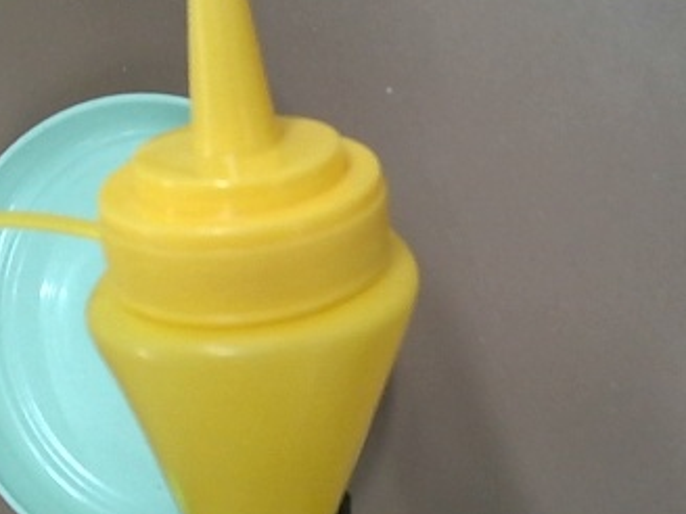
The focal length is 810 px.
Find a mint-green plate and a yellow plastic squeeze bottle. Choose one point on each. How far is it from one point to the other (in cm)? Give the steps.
Mint-green plate: pixel (51, 431), depth ≈ 36.2 cm
Yellow plastic squeeze bottle: pixel (252, 308), depth ≈ 9.7 cm
Difference across the image ≈ 14.5 cm
Depth difference = 36.2 - 9.7 = 26.5 cm
Distance = sqrt(difference across the image^2 + depth difference^2) = sqrt(14.5^2 + 26.5^2) = 30.2 cm
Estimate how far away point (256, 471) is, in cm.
10.4
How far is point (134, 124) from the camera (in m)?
0.332
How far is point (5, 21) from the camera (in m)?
0.368
